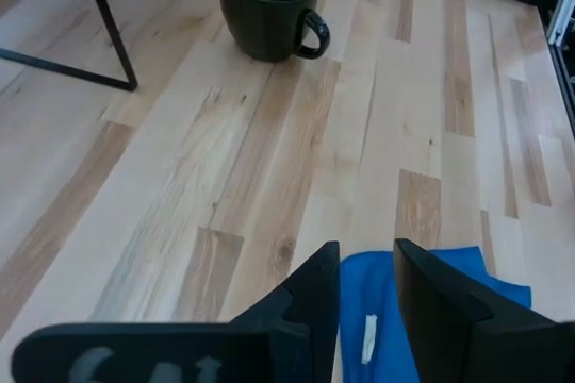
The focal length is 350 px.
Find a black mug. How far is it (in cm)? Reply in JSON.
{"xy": [267, 22], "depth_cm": 35.6}
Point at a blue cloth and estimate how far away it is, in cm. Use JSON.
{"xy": [366, 269], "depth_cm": 29.7}
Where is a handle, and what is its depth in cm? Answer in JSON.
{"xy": [307, 52], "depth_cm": 41.0}
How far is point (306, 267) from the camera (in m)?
0.084
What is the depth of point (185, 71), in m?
0.384
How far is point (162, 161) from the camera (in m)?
0.321
